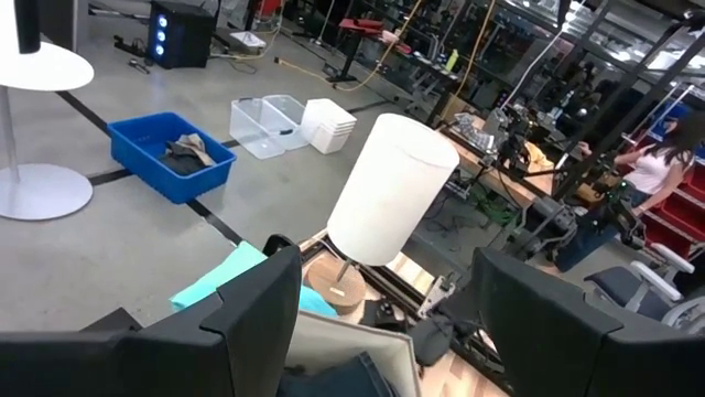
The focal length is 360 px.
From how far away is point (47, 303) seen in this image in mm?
1271

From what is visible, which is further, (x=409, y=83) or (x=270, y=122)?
(x=409, y=83)

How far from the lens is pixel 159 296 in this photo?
1.463 metres

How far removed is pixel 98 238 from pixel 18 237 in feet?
0.859

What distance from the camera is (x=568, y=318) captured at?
64 millimetres

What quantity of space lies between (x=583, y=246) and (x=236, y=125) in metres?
2.503

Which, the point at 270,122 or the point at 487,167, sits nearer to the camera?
the point at 487,167

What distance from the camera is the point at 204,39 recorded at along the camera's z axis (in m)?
3.069

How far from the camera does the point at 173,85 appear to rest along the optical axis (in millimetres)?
2809

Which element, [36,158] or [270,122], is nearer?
[36,158]

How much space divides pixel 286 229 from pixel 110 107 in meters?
1.429

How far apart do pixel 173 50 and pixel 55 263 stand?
7.016 feet

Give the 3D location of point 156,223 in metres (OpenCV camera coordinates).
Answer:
(-0.984, 0.108, 1.751)

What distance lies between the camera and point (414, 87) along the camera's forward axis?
455.0cm

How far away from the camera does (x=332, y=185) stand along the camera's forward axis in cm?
265.3

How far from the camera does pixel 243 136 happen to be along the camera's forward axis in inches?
102.79

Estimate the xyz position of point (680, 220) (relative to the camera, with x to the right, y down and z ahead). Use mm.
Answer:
(2990, 171, 3251)

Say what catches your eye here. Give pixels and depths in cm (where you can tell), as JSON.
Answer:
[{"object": "turquoise cloth", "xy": [227, 276]}, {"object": "lamp shade", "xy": [392, 189], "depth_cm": 59.5}]
